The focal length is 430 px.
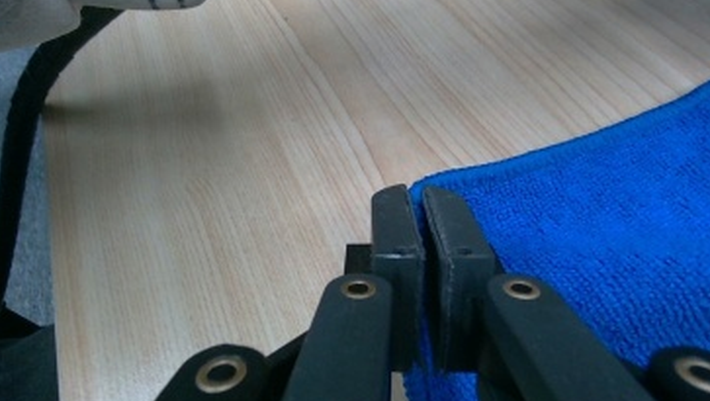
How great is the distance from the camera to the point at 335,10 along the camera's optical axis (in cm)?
20.4

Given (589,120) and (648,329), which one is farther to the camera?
(589,120)

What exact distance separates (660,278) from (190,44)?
0.687 feet

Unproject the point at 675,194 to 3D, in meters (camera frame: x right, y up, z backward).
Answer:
(0.096, 0.002, -0.122)

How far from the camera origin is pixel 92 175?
0.173m

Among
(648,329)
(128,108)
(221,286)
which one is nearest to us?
(648,329)

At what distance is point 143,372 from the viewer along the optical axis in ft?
0.428

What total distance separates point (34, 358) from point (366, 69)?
0.242m

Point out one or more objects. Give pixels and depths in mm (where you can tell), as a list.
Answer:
- black cable (22, 155)
- cloth (646, 231): 115 mm

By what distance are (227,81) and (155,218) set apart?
0.226 ft

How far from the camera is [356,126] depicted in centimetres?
16.6

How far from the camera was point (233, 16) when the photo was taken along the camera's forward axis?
0.213 metres

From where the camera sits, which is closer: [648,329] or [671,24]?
[648,329]

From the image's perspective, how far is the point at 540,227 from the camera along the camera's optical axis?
12.4 cm

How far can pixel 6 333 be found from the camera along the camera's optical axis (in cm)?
29.3

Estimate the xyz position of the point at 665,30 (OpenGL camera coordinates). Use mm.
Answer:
(130, 71, -169)

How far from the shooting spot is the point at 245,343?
0.130m

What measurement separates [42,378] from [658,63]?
0.323 m
